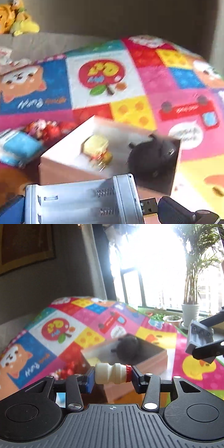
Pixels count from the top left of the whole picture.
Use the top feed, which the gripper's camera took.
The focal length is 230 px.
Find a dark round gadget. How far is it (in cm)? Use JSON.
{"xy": [150, 156], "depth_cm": 38.8}
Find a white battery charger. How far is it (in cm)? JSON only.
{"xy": [84, 213], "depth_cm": 11.5}
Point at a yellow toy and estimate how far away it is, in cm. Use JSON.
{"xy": [96, 149], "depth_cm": 46.7}
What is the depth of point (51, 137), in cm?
47.7
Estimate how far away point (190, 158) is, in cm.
50.9
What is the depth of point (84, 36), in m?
1.28
